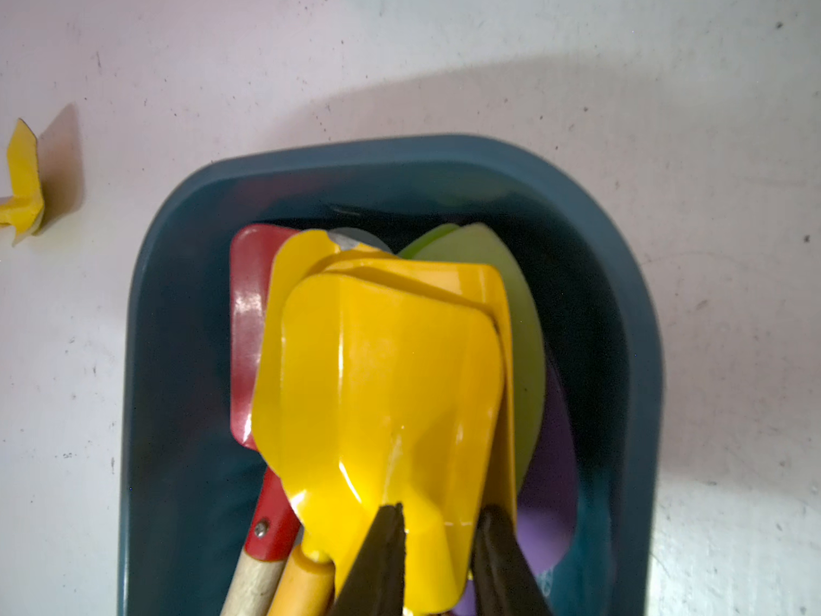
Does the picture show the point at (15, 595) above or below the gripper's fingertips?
Below.
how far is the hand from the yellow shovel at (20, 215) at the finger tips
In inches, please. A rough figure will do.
Approximately 14 inches.
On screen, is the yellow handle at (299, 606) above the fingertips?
No.
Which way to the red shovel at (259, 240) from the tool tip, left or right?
Left.
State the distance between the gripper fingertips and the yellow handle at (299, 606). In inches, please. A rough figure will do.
Approximately 3 inches.
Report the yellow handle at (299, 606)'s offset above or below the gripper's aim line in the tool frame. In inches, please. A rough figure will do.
2 inches down.
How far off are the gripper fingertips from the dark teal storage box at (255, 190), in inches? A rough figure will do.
Approximately 4 inches.
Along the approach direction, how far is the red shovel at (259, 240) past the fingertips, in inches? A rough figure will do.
Approximately 3 inches.
